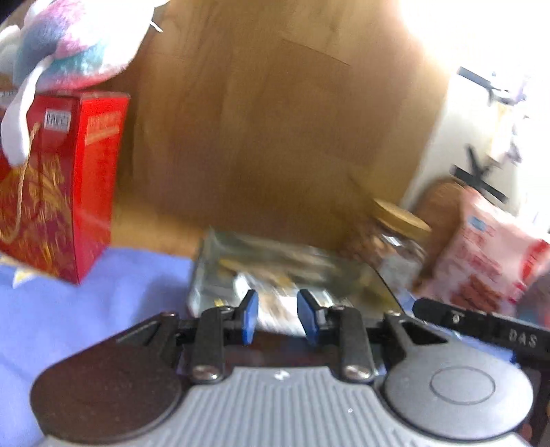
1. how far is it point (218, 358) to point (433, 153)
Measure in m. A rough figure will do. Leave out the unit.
0.41
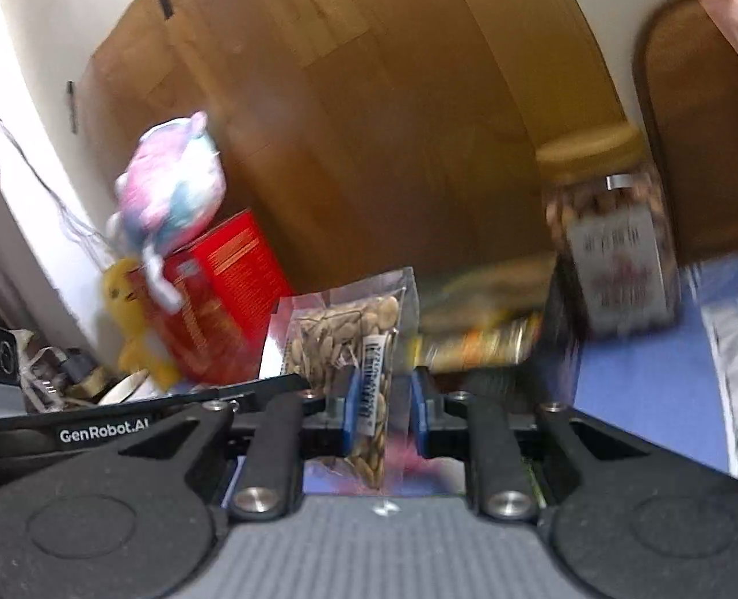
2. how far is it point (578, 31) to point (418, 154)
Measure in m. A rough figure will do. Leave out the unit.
0.19
